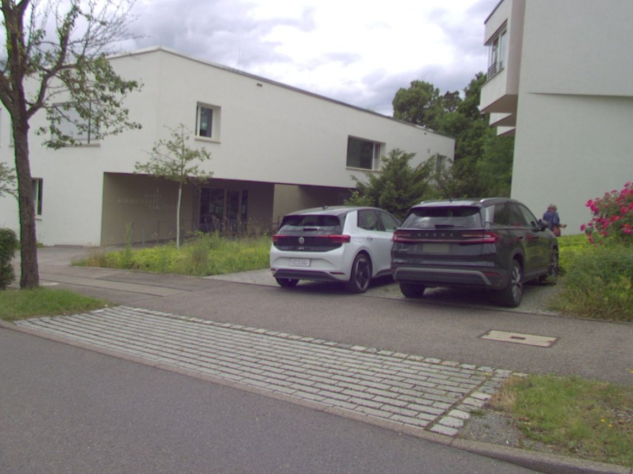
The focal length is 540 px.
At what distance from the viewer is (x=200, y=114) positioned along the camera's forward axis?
2202cm

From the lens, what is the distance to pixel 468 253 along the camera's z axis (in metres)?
8.00

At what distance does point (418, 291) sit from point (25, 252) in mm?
6494

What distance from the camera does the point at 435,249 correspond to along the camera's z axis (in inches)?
332

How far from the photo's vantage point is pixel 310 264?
9546 mm

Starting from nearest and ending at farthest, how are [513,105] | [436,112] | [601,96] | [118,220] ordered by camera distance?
[601,96], [513,105], [118,220], [436,112]

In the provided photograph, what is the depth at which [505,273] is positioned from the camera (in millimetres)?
7993

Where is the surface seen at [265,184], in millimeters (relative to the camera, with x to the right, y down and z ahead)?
(-2429, -2437, 25434)

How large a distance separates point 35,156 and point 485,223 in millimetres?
22992

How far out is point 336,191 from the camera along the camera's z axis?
3759 centimetres

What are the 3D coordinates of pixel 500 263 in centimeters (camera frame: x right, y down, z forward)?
(254, 35, 791)

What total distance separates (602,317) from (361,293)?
11.8 ft

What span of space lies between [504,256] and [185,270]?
7.37 m

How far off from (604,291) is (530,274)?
53.5 inches

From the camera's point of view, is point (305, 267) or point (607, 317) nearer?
point (607, 317)

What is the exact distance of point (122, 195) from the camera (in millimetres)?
22519

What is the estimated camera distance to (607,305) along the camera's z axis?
25.7 feet

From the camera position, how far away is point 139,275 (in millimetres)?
12927

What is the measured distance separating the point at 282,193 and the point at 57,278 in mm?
27704

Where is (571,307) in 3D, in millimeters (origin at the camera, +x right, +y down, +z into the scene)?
(3554, 956, 8117)

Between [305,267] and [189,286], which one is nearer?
[305,267]

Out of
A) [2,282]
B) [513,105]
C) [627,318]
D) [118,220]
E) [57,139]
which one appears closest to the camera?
[627,318]
